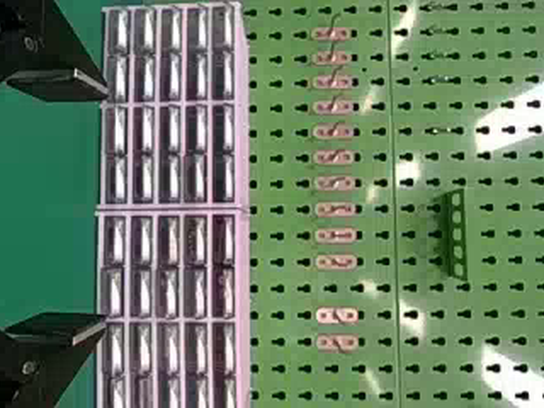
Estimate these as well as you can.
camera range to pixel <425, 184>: 27.4 in
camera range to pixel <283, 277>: 27.4 in
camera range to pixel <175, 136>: 22.3 in
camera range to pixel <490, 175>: 27.3 in
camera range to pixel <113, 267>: 21.8 in
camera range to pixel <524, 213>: 27.0 in
